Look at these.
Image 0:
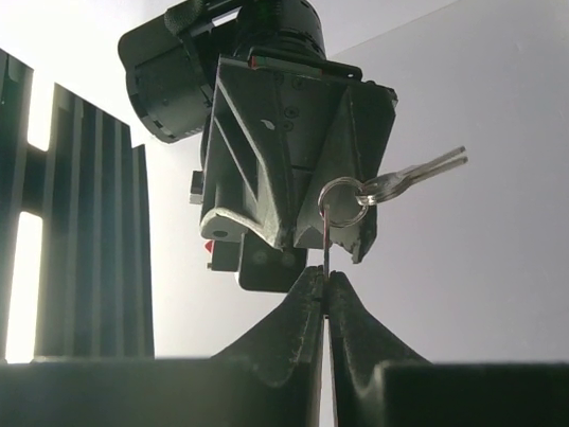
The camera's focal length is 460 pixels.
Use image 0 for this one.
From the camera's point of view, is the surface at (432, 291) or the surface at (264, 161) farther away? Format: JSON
{"result": "surface at (432, 291)"}
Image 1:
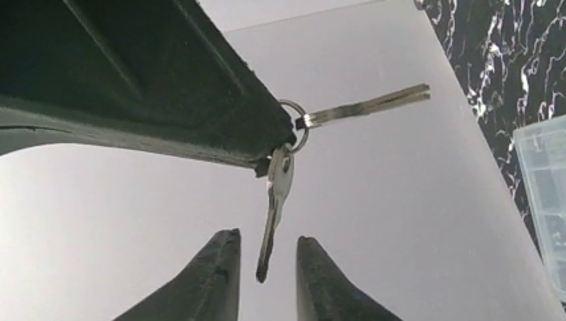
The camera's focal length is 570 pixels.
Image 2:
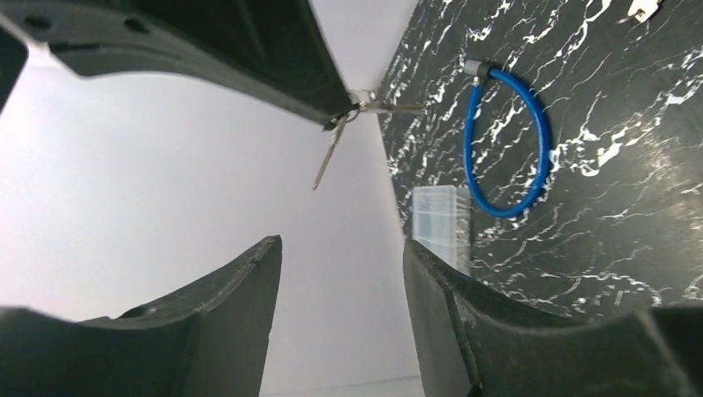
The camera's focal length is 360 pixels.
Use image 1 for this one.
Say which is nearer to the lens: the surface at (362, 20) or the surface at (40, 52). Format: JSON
{"result": "surface at (40, 52)"}
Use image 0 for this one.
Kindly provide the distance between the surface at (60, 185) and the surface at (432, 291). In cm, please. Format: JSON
{"result_cm": 211.7}
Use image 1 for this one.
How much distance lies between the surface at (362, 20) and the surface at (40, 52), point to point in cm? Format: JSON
{"result_cm": 95.7}
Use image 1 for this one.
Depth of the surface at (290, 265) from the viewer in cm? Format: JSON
{"result_cm": 82.2}
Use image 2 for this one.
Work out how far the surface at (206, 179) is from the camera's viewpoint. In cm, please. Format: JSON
{"result_cm": 83.3}
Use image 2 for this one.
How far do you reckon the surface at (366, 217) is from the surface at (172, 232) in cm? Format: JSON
{"result_cm": 44.4}
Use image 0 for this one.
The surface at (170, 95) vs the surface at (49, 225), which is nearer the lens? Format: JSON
{"result": "surface at (170, 95)"}
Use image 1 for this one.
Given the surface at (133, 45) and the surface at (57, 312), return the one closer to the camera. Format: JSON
{"result": "surface at (133, 45)"}
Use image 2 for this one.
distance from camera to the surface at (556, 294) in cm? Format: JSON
{"result_cm": 44.5}
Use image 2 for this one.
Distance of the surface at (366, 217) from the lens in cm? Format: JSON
{"result_cm": 90.2}
